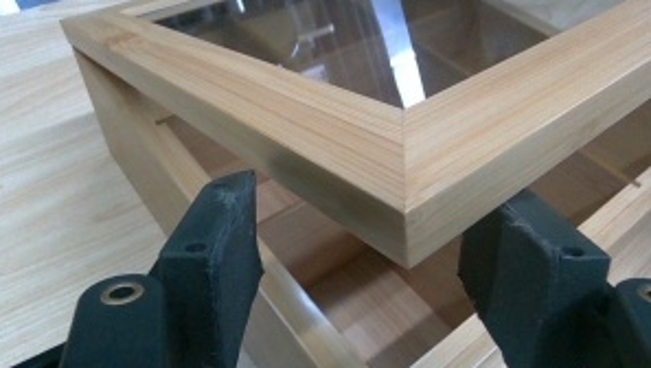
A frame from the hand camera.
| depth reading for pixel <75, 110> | 31.2 cm |
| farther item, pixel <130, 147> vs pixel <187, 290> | pixel <130, 147> |
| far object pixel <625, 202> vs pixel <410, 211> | pixel <625, 202> |
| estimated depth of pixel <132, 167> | 24.4 cm |
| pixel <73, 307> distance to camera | 21.8 cm |
